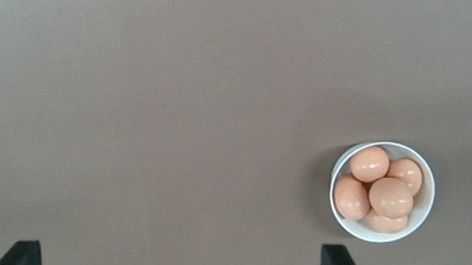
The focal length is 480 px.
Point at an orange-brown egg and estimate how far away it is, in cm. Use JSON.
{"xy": [390, 193], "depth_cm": 50.9}
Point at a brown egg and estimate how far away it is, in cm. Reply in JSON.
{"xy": [370, 162], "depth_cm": 52.5}
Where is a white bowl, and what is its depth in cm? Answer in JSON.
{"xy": [359, 230], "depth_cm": 53.9}
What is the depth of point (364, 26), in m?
0.554
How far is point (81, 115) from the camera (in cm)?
57.3
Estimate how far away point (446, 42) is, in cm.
55.4
